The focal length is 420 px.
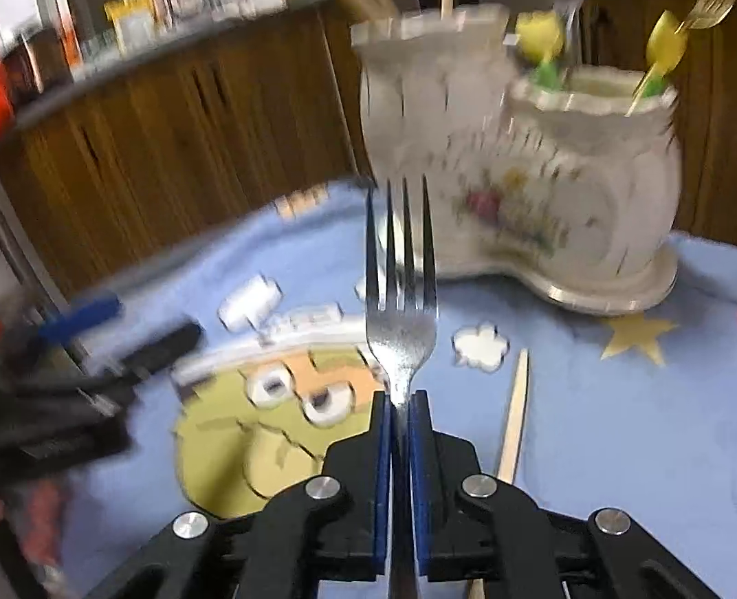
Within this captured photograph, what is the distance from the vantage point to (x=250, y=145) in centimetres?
130.6

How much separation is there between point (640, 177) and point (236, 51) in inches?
52.02

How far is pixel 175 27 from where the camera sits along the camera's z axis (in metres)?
1.299

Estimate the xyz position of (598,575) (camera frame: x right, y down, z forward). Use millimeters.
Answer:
(39, 49, 54)

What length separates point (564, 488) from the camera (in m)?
0.141

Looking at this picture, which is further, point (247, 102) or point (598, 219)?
point (247, 102)

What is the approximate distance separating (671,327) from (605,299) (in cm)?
4.7

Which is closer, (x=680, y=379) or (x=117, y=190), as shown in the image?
(x=680, y=379)

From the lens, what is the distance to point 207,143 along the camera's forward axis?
4.078 feet

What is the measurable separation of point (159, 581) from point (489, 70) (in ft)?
0.707

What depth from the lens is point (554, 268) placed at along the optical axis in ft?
0.637

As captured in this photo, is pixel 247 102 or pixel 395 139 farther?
pixel 247 102

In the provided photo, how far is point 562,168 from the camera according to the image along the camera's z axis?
0.513ft

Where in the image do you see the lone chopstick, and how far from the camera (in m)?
(514, 416), 0.172 m

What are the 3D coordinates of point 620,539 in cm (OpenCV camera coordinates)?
(4.4, 4.3, 5.7)

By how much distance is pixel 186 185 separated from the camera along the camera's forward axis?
1.287m

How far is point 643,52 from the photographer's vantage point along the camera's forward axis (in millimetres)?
312

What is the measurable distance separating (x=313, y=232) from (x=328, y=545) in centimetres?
28.7
